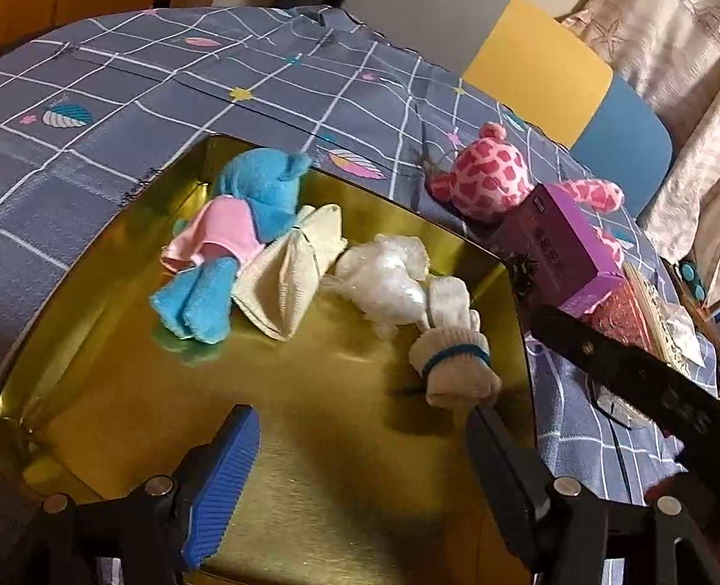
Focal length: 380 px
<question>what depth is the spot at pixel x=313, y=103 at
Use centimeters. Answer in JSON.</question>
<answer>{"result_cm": 46.0}</answer>
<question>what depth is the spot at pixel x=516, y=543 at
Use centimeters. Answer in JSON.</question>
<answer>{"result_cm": 6.8}</answer>
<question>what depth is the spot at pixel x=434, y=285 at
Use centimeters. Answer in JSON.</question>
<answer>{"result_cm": 29.4}</answer>
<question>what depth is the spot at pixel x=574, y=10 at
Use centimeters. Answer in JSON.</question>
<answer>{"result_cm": 83.0}</answer>
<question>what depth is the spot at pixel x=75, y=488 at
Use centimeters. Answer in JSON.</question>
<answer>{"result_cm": 13.4}</answer>
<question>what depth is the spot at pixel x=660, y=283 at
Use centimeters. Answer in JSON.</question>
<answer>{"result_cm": 67.2}</answer>
